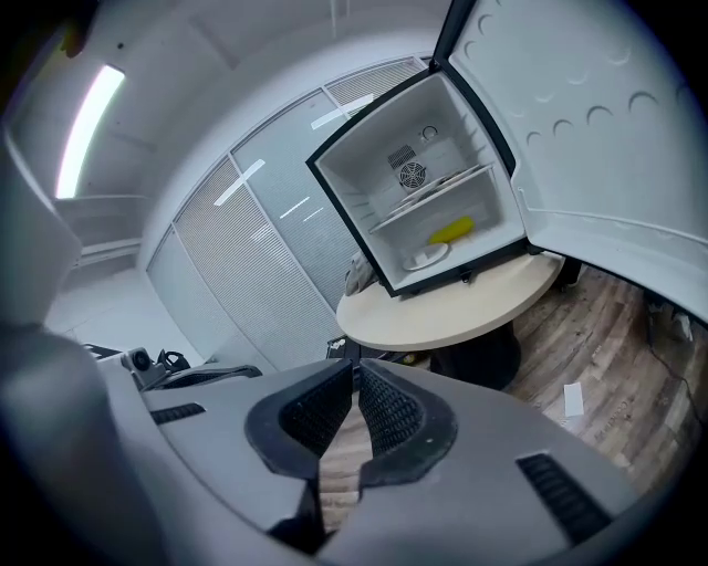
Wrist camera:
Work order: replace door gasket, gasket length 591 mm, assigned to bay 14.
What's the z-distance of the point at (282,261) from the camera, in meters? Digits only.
1.49

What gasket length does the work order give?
591 mm

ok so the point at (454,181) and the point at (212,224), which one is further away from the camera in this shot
point at (212,224)

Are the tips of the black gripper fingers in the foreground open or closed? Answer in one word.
Closed

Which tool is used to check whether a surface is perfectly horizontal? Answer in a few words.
A spirit level

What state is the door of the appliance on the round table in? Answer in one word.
Open

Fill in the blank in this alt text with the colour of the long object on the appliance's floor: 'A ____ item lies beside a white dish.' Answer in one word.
Yellow

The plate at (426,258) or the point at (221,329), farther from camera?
point at (221,329)

